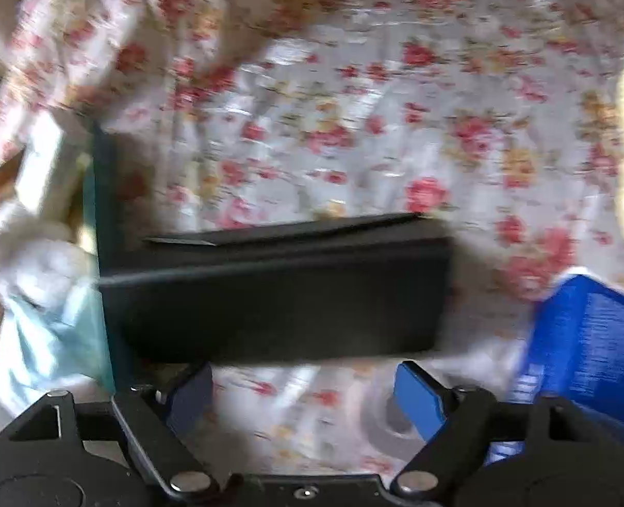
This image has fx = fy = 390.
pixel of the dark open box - (272, 298)
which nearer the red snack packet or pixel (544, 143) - Not found.
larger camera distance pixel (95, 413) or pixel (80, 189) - Pixel (80, 189).
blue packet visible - True.
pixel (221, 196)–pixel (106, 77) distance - 14.5 cm.
